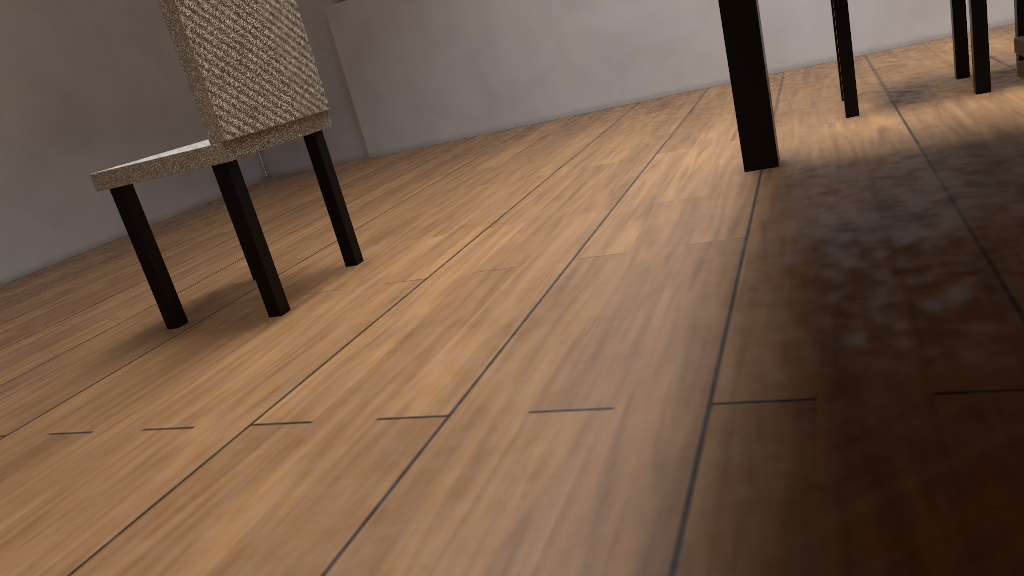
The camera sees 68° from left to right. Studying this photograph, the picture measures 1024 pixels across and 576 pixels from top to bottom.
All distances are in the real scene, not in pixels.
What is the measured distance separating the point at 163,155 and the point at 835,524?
1.892 m

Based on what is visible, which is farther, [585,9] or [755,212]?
[585,9]

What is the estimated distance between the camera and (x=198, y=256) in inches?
130.35

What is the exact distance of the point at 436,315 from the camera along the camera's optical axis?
174.8 centimetres

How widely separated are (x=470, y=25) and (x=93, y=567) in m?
4.332

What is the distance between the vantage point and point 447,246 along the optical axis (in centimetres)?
235.7

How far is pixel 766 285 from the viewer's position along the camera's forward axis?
143.5 centimetres

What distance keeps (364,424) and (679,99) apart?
3.515 metres

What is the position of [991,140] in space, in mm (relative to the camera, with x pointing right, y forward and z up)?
(1249, 1985, 384)

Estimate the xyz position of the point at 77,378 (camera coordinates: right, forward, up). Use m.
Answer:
(-1.131, 1.984, -0.236)

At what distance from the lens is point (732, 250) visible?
1.670 m

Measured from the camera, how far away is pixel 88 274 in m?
3.593

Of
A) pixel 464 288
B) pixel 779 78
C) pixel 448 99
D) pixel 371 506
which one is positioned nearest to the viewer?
pixel 371 506

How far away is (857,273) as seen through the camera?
54.47 inches

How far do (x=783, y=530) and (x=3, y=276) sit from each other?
14.301ft

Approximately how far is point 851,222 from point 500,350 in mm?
825

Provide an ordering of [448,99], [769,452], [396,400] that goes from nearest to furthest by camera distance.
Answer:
[769,452] < [396,400] < [448,99]

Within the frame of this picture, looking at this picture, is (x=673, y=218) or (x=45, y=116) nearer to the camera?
(x=673, y=218)

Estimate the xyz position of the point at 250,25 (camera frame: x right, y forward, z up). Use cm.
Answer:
(-69.3, 202.0, 69.6)

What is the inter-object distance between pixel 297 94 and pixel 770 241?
4.449 feet

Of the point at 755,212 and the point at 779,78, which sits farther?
the point at 779,78

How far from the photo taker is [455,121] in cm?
514.3

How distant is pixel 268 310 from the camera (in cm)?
207.3
